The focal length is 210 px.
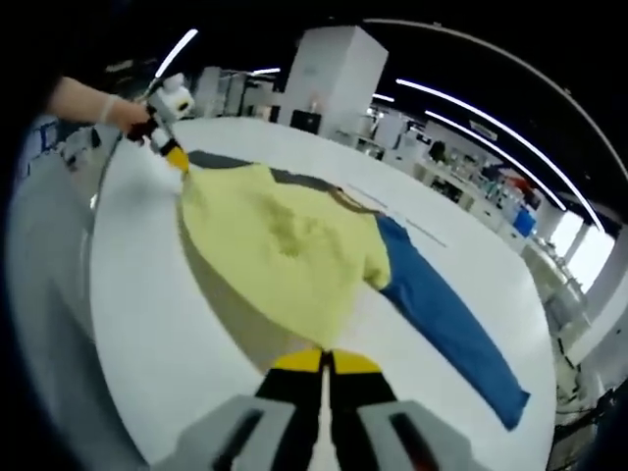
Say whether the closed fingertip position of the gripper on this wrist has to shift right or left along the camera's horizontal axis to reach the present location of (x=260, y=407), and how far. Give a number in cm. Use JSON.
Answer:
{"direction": "left", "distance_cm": 3.2}

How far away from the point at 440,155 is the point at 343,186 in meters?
5.34

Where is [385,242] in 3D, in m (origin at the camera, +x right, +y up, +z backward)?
(0.104, 0.015, -0.339)

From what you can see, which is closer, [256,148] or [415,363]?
[415,363]

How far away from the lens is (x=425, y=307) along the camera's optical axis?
0.806 ft

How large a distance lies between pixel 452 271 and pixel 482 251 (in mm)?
268

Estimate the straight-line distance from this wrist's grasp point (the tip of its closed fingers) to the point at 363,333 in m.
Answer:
0.08

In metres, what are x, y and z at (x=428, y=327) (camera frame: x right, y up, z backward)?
(0.129, -0.093, -0.220)

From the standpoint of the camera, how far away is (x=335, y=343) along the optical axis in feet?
0.58

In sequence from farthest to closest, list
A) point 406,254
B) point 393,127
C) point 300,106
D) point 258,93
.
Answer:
point 258,93 → point 300,106 → point 393,127 → point 406,254

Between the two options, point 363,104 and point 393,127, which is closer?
point 393,127

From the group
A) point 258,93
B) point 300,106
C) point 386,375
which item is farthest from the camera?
point 258,93

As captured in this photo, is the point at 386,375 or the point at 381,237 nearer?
the point at 386,375

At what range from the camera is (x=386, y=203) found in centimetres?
49.7

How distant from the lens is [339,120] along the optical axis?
2.56 metres

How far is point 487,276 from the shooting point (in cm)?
37.8

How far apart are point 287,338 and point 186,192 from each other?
286 millimetres

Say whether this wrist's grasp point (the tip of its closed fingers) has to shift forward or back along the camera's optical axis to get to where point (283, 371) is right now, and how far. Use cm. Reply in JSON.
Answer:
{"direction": "back", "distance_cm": 5.0}

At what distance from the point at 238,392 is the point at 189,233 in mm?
201

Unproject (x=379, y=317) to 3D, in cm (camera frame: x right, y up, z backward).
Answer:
(6.2, -7.3, -21.8)

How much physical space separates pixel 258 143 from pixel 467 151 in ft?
20.27

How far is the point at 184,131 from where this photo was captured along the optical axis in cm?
71.6

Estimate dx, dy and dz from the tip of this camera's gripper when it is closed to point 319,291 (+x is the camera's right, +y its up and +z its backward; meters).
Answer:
(-0.016, 0.015, -0.080)

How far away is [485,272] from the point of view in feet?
1.29

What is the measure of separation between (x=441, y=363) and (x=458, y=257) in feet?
0.98

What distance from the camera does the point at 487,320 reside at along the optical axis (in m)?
0.26

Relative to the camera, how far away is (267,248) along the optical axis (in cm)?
22.2
